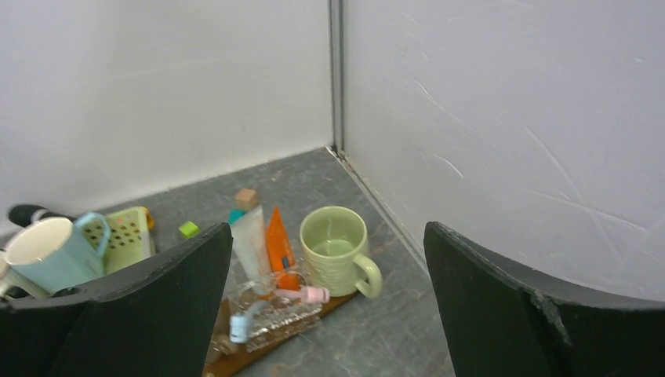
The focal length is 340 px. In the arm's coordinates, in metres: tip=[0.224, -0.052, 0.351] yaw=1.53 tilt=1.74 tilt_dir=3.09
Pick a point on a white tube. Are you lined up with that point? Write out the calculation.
White tube: at (248, 228)
Where the gripper would land if lowered vertically: below the image
Offset right in the image ≈ -0.096 m
Offset up in the image ≈ 0.150 m
Image right, in the arm's axes = (cos(yaw), sin(yaw)) = (cos(1.53), sin(1.53)) = (0.041, 0.999)
Image up, in the arm's axes = (-sin(yaw), cos(yaw)) = (-0.999, 0.041)
Move = offset right * image right + offset up * image up = -0.096 * (0.041, 0.999) + 0.150 * (-0.999, 0.041) = (-0.154, -0.090) m
Goal = tip + move = (0.224, -0.052) + (-0.154, -0.090) = (0.070, -0.142) m
Length of the move = sqrt((-0.154)^2 + (-0.090)^2) = 0.178 m
Lined up (within 0.02 m)? 0.178 >= 0.02, so no
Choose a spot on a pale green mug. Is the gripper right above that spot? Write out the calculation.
Pale green mug: at (340, 265)
Where the gripper would land if lowered vertically: below the image
Offset right in the image ≈ 0.002 m
Offset up in the image ≈ 0.160 m
Image right, in the arm's axes = (cos(yaw), sin(yaw)) = (cos(1.53), sin(1.53)) = (0.041, 0.999)
Image up, in the arm's axes = (-sin(yaw), cos(yaw)) = (-0.999, 0.041)
Move = offset right * image right + offset up * image up = 0.002 * (0.041, 0.999) + 0.160 * (-0.999, 0.041) = (-0.160, 0.009) m
Goal = tip + move = (0.224, -0.052) + (-0.160, 0.009) = (0.064, -0.043) m
Length of the move = sqrt((-0.160)^2 + 0.009^2) = 0.160 m
Lined up (within 0.02 m)? 0.160 >= 0.02, so no
